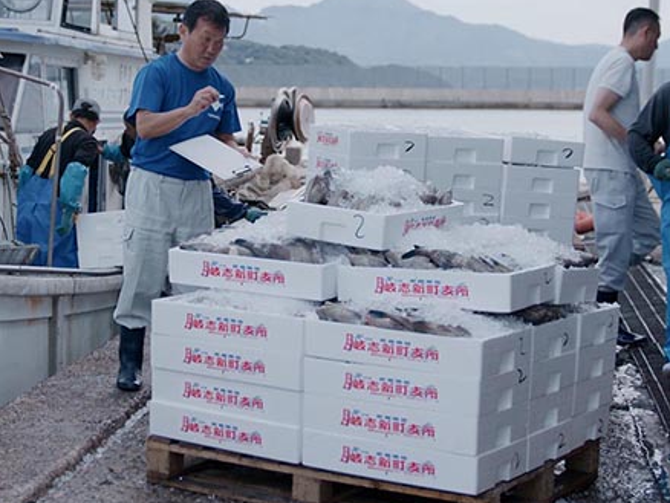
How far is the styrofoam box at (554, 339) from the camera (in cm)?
437.1
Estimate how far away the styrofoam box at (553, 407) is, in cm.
439.8
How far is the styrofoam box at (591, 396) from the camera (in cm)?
471.9
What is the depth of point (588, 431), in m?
4.686
